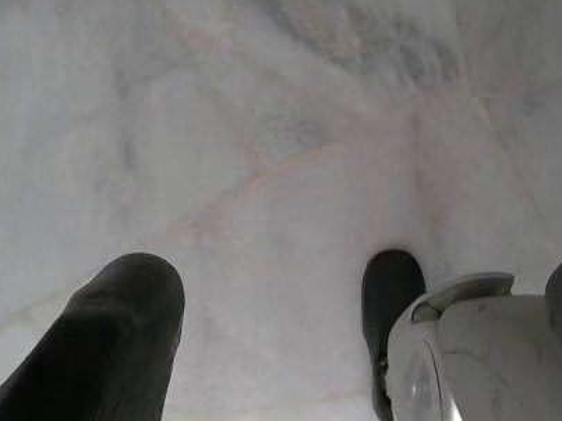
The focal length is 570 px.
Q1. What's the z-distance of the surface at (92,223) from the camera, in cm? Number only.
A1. 63.3

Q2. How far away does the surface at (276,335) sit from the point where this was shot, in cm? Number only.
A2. 60.2

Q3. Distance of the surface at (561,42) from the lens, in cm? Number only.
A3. 57.9

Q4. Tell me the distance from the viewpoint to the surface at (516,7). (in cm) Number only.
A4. 58.6

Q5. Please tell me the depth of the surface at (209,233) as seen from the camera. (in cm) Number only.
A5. 61.5

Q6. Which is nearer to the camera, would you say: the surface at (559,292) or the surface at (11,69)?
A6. surface at (559,292)

